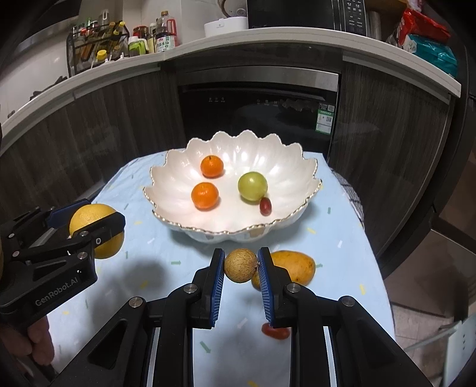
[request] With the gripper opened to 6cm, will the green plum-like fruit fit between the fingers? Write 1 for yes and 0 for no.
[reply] 1
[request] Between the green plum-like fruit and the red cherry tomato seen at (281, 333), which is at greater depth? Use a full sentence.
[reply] Ranking the green plum-like fruit and the red cherry tomato seen at (281, 333) by depth, the farther comes out as the green plum-like fruit.
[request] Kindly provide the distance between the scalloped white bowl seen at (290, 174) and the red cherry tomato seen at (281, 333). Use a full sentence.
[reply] The scalloped white bowl seen at (290, 174) and the red cherry tomato seen at (281, 333) are 26.9cm apart.
